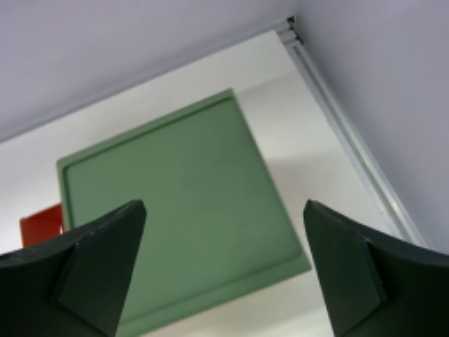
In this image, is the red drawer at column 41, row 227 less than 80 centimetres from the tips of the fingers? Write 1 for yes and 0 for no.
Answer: 1
